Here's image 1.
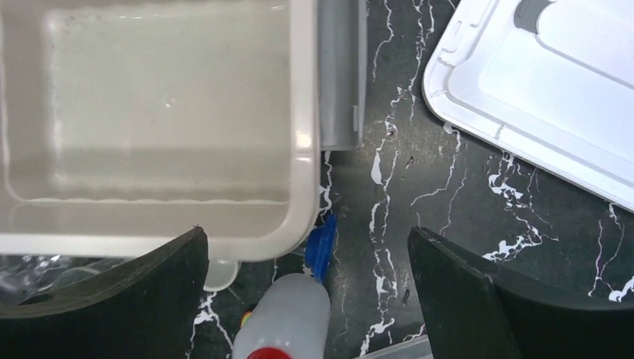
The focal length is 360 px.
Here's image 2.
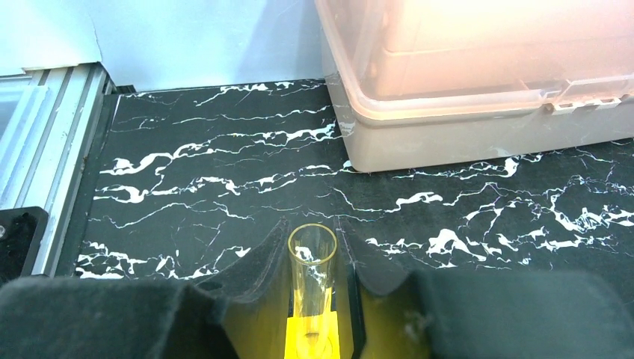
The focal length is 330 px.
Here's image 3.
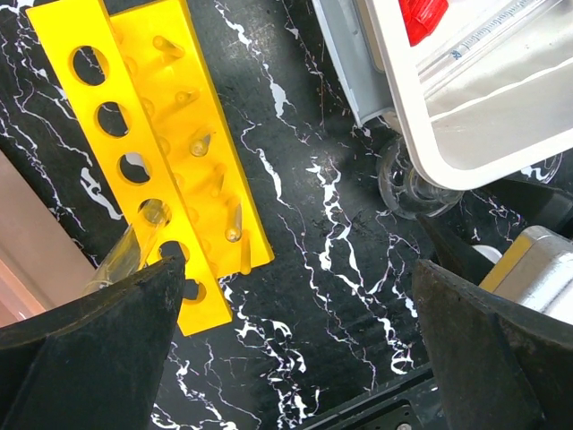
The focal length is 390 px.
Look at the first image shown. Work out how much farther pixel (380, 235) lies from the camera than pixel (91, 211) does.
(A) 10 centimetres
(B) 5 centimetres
B
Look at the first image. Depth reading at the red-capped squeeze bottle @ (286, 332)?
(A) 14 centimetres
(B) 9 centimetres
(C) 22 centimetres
C
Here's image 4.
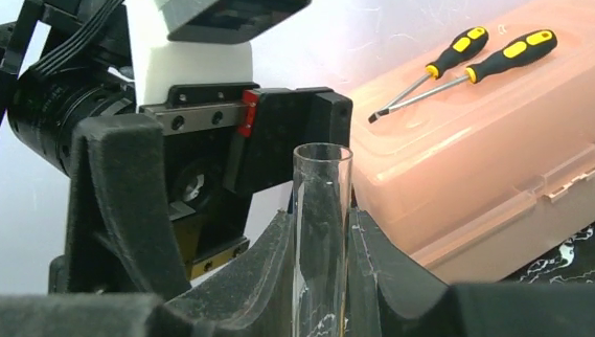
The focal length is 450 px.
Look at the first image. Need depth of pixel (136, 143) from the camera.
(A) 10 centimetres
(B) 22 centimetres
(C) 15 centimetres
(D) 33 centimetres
D
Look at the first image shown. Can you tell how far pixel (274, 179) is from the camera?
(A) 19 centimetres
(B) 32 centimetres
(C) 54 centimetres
B
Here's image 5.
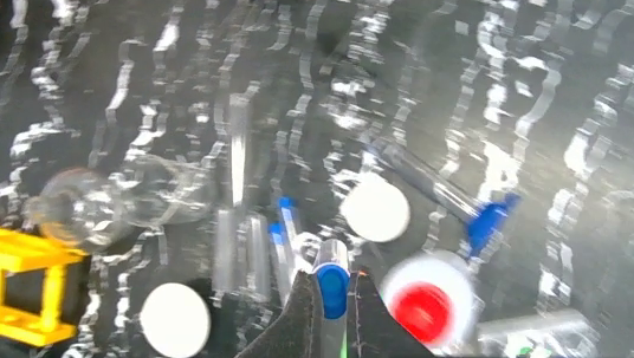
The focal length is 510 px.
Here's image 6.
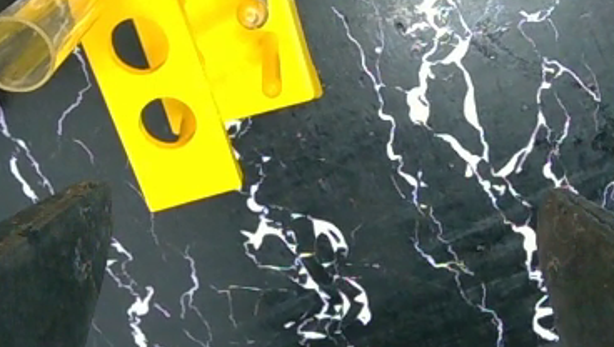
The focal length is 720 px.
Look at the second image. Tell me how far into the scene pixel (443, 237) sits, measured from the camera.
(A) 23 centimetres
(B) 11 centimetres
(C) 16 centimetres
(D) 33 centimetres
D
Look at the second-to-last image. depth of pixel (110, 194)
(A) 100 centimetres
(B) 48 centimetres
B
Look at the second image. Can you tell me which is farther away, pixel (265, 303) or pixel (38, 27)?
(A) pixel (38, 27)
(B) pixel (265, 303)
A
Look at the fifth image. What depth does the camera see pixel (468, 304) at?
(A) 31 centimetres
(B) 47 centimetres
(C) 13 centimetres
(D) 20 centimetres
A
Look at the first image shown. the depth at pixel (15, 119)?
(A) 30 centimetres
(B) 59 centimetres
A
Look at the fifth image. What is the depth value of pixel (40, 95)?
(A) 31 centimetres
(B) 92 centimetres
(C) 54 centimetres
C
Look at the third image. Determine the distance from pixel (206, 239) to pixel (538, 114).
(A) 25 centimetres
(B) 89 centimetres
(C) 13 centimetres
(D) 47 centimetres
A
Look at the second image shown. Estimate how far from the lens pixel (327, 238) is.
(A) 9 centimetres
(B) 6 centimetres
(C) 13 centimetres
C
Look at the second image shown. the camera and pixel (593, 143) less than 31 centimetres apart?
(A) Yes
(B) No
B
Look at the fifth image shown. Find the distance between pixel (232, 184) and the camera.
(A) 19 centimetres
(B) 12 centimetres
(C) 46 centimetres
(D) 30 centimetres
C
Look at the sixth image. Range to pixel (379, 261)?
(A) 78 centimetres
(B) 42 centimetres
B
